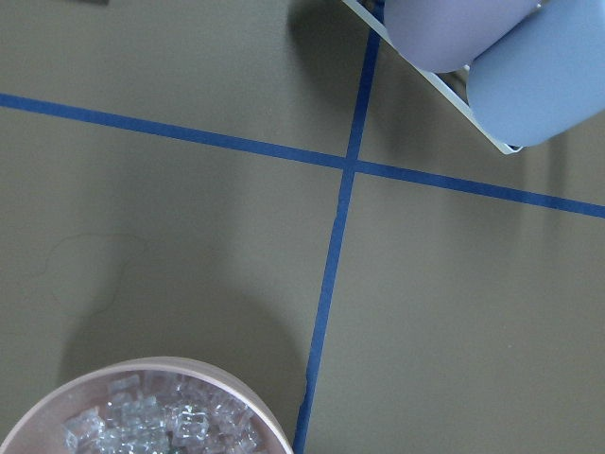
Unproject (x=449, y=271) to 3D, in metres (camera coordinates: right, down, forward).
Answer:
(0.124, 0.039, 0.371)

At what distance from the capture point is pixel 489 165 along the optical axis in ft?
1.21

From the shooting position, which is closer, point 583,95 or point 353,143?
point 583,95

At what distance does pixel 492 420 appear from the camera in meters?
0.38

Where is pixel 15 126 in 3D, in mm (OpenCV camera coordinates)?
(-232, -80, 351)

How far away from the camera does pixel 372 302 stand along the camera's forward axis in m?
0.37

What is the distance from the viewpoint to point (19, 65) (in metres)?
0.35

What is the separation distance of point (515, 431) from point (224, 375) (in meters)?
0.26

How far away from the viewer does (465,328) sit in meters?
0.37

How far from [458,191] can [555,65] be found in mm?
144

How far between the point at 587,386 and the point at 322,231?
27.0 cm

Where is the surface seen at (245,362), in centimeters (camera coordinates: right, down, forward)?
(-4.9, 11.5, 36.6)

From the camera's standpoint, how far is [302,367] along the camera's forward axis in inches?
14.52

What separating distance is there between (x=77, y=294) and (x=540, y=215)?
1.290 ft

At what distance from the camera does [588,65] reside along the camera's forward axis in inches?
8.83

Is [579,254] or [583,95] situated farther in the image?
[579,254]

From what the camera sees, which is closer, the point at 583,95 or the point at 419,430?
the point at 583,95

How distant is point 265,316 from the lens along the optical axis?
0.36 meters

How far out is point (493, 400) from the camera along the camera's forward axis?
0.38 meters

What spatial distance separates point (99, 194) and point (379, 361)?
0.27 meters

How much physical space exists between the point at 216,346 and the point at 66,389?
12.3 centimetres
